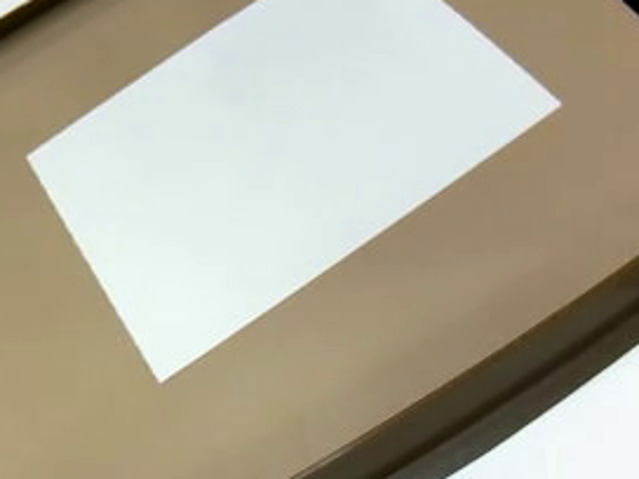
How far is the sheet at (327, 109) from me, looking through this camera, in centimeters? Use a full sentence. The sheet at (327, 109) lies at roughly 53.0cm from the camera.
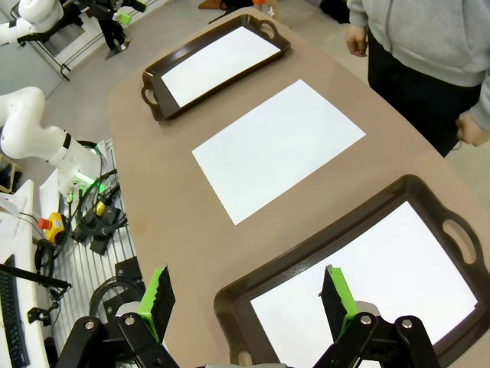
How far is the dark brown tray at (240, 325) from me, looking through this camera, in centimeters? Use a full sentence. The dark brown tray at (240, 325) lies at roughly 39.7cm from the camera.
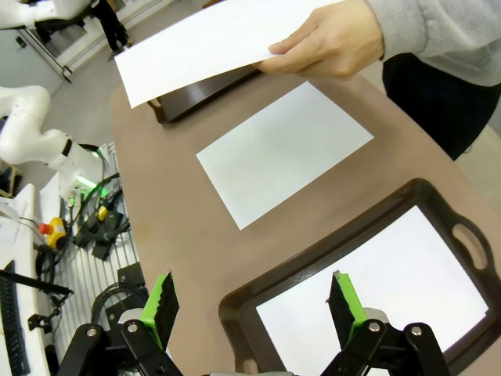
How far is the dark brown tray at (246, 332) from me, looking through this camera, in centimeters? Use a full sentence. The dark brown tray at (246, 332) lies at roughly 39.7cm from the camera.
